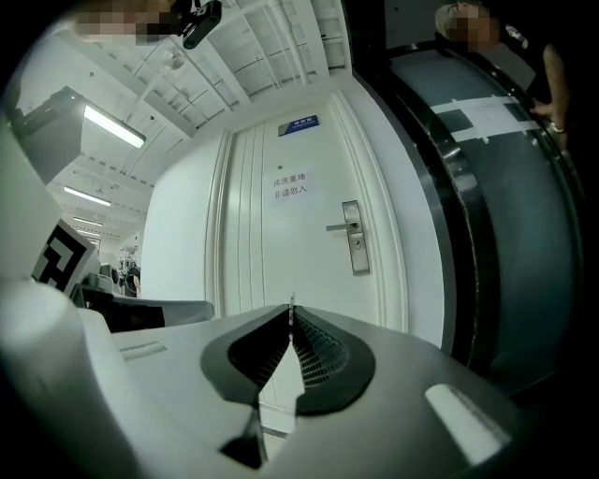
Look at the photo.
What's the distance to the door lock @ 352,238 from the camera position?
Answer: ~589 millimeters.
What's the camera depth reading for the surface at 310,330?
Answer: ~80 millimeters.
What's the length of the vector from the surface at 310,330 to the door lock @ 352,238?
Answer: ~560 millimeters.
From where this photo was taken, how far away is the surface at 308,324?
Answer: ~82 millimeters.
